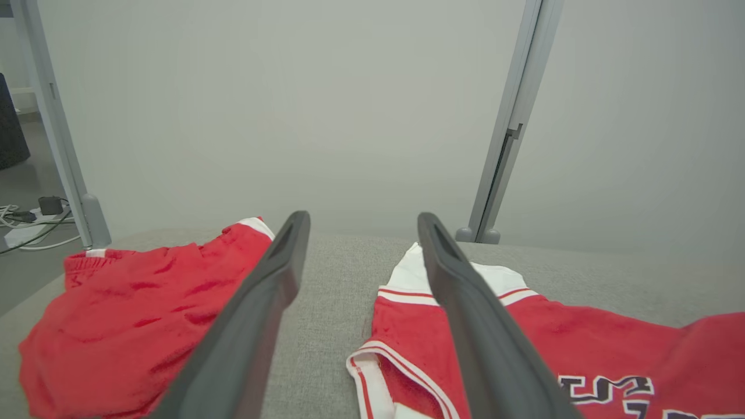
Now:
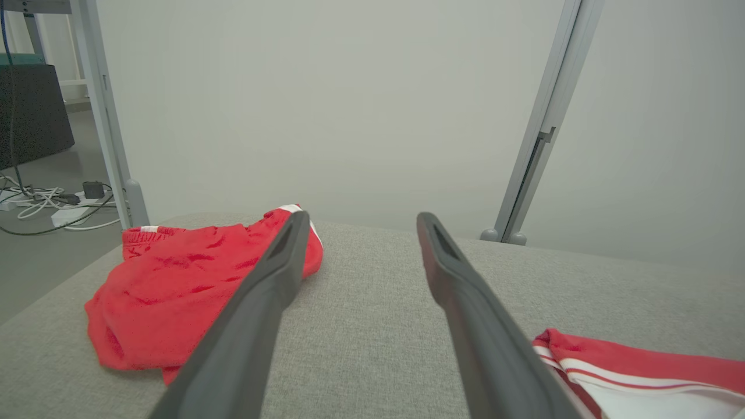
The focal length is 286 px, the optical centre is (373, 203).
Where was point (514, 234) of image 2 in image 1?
[488, 230]
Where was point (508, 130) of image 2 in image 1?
[478, 128]
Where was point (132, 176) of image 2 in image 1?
[89, 191]
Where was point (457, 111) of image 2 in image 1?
[426, 111]
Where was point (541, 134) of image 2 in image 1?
[509, 131]
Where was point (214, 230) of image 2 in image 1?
[165, 252]
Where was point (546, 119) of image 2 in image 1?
[513, 116]
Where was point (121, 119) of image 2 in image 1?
[72, 129]
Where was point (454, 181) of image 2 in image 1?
[427, 181]
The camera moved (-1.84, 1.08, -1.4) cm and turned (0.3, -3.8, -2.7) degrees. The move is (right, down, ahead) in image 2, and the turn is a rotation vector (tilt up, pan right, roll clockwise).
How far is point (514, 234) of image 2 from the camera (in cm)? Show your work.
Same point in image 1: (488, 230)
Lens distortion: small
With the camera's turn undone = (488, 230) rotated by (-0.3, 3.8, 2.7) degrees = (509, 238)
Disparity in x = 509 - 514 = -5 px, too small to triangulate
Depth by eye: about 71.1 cm
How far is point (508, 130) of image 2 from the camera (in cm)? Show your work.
Same point in image 1: (478, 128)
Lens distortion: small
With the camera's turn undone = (478, 128) rotated by (-0.3, 3.8, 2.7) degrees = (503, 133)
Disparity in x = 503 - 508 = -5 px, too small to triangulate
Depth by eye: about 61.0 cm
